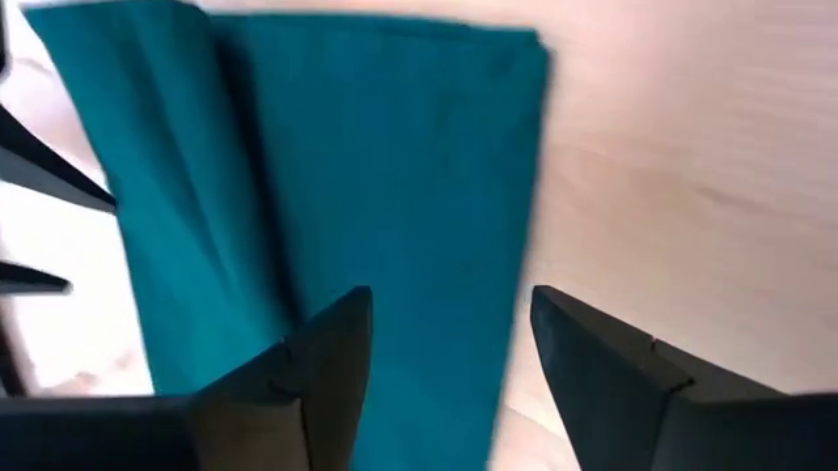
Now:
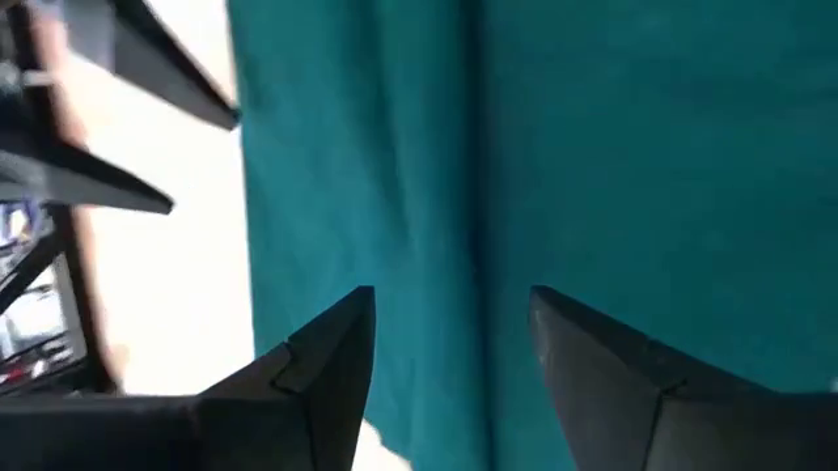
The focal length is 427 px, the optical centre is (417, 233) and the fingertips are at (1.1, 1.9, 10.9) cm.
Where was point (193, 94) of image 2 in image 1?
[68, 189]
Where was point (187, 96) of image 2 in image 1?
[64, 190]
